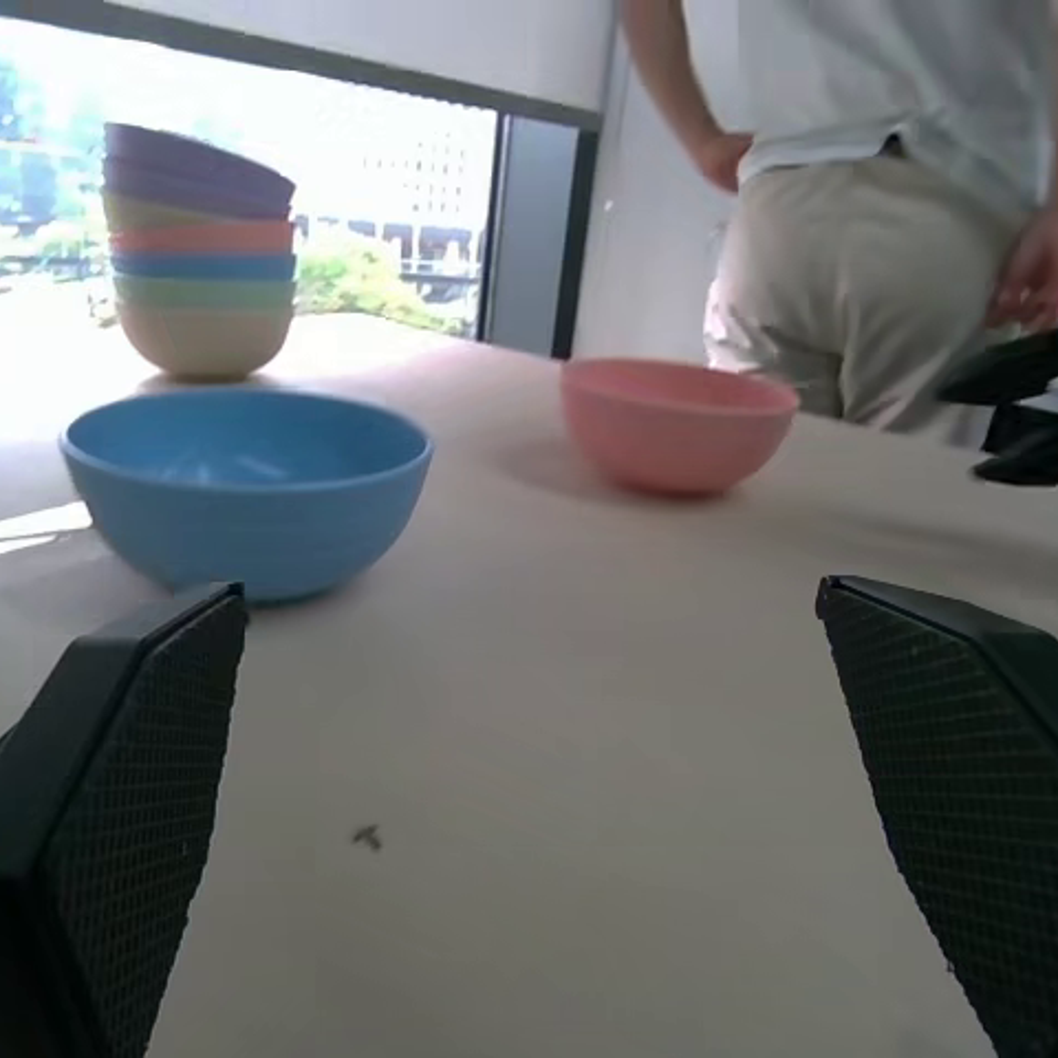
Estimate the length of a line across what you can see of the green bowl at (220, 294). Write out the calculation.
True size ≈ 11.9 cm
Endpoints: (117, 290), (293, 297)
Size in the image = √((293 - 117)² + (297 - 290)²) = 176 px
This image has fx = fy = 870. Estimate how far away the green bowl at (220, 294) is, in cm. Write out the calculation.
Distance from the camera = focal length × true size / size in the image = 870 × 11.9 / 176 = 58.8 cm
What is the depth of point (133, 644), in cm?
7.8
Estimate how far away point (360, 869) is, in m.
0.198
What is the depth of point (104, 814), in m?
0.066
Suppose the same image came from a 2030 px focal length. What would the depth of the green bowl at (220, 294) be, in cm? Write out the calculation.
Distance from the camera = focal length × true size / size in the image = 2030 × 11.9 / 176 = 137.3 cm
